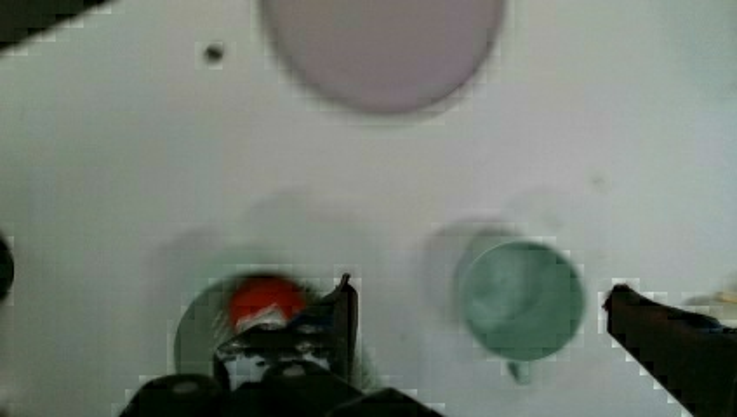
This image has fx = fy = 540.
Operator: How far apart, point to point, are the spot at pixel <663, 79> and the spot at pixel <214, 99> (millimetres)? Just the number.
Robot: 469
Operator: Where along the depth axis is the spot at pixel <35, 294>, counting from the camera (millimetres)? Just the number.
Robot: 553
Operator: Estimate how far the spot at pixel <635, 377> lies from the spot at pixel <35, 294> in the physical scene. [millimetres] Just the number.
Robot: 628
